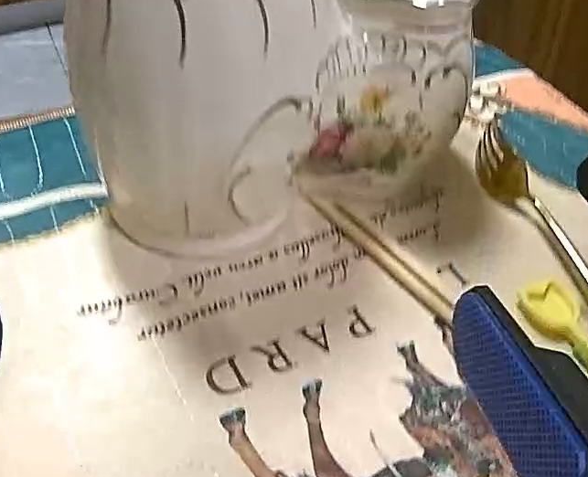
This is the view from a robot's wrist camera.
Taking depth into account, what's the distance between the taller jar at column 197, row 65 and the shorter jar at column 399, row 74 (cm)?

8.4 cm or so.

Between the shorter jar at column 399, row 74 and the taller jar at column 197, row 65, what's closest to the camera?

That would be the taller jar.

If you measured straight from the spot at pixel column 72, row 403 to the gold fork at column 550, row 220 with a ruler, what would you get (cm)?

That's roughly 21.9 cm.

